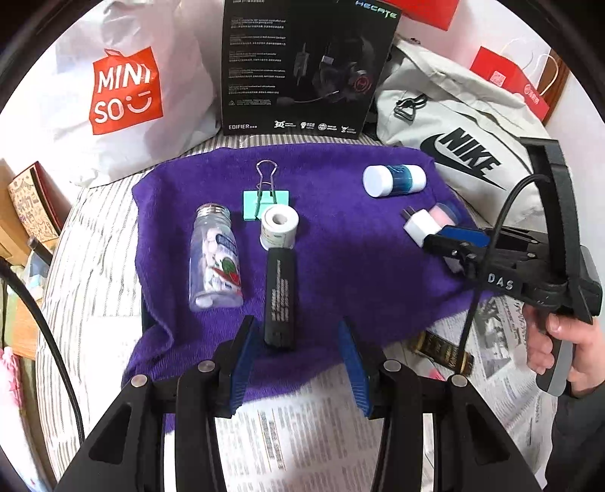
Prompt: Note to self: check how much farther the purple towel at (340, 235) is from the camera than the white tape roll at (279, 225). Report lengths in inches.
Response: 1.5 in

Prompt: Depth reading at the pale bag at (464, 151) (inches)?
Response: 9.2 in

Prompt: which one closer to camera, the white plug adapter at (421, 225) or the black stick at (280, 299)?
Response: The black stick

Prompt: How far does the purple towel at (340, 235) sit from the white plug adapter at (421, 225) (inches)?
Response: 3.3 in

Prompt: Depth to the blue-and-white tube at (393, 180), please. Report lengths in inches.
Response: 8.7 in

